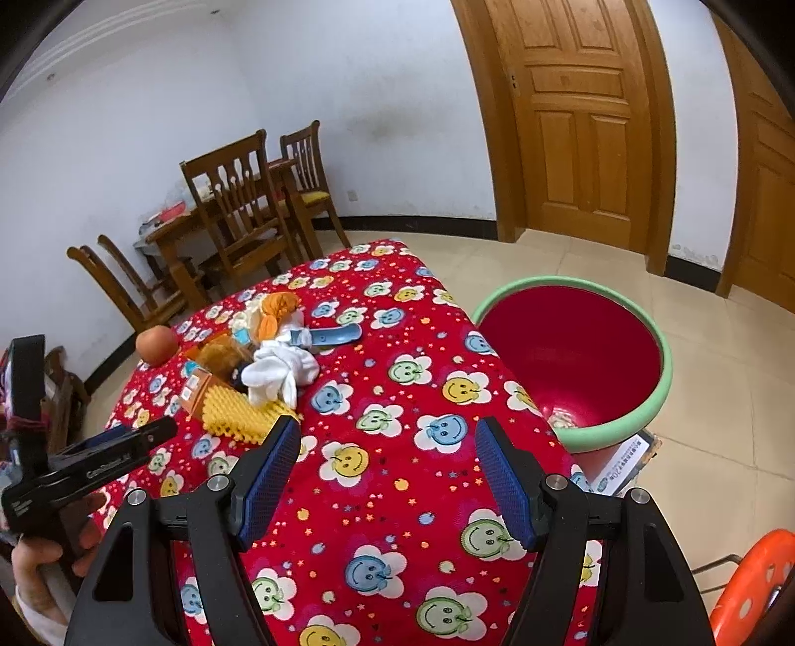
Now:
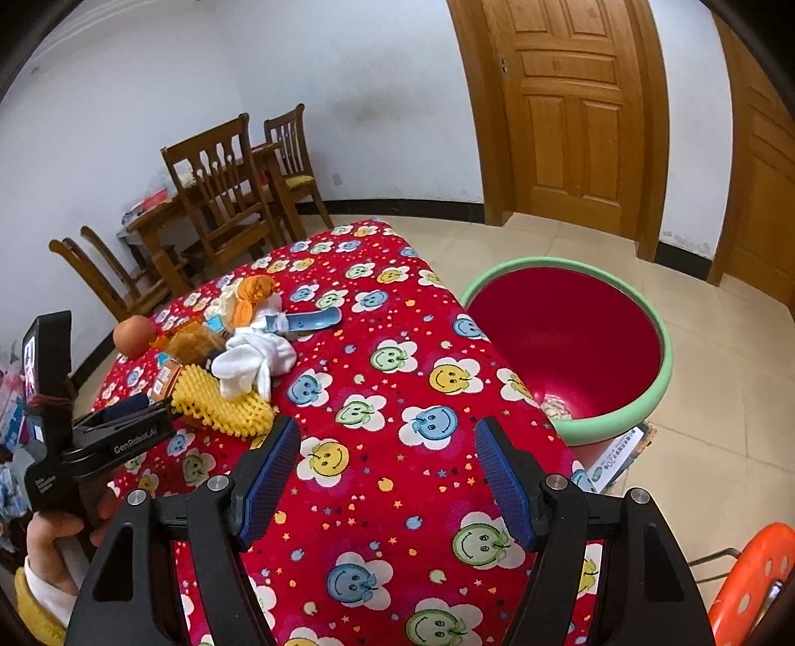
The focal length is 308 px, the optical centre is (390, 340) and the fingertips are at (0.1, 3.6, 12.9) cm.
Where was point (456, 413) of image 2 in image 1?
[467, 421]
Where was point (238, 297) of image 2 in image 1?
[263, 312]
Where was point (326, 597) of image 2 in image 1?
[344, 586]
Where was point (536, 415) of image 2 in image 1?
[539, 423]
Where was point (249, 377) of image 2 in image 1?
[275, 387]
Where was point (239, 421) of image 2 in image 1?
[265, 426]
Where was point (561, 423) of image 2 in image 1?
[566, 432]
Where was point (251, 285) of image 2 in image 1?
[276, 301]
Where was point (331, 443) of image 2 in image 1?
[352, 447]
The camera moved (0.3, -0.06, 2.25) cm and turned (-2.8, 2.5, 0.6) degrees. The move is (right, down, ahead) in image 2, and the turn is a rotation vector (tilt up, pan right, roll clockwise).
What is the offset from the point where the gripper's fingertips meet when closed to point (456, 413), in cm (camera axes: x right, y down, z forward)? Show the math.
Same point in image 1: (467, 421)
Lens distortion: small
Without the rotation = (467, 421) rotated by (2.8, -2.5, -0.6) degrees = (453, 404)
Shift in y = 404 - 413 = -9 px, too small to triangulate
Estimated depth ≈ 19.7 cm
Right of the camera ≈ 4.4 cm
Down from the camera ≈ 4.8 cm
From the fingertips = (right, down, depth) - fingertips = (4.4, 4.8, 19.7) - (0.1, 3.6, 12.9) = (4.3, 1.2, 6.8) cm
Is that point where the fingertips would close? no
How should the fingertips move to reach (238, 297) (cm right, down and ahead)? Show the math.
Same point in image 1: (263, 312)
Lens distortion: small
Without the rotation = (263, 312) rotated by (2.8, -2.5, -0.6) degrees = (246, 297)
Shift in x = 246 - 238 = 8 px, too small to triangulate
Estimated depth ≈ 31.2 cm
Right of the camera ≈ -17.0 cm
Down from the camera ≈ -4.8 cm
From the fingertips = (right, down, depth) - fingertips = (-17.0, -4.8, 31.2) - (0.1, 3.6, 12.9) = (-17.1, -8.4, 18.3) cm
Is that point where the fingertips would close? no
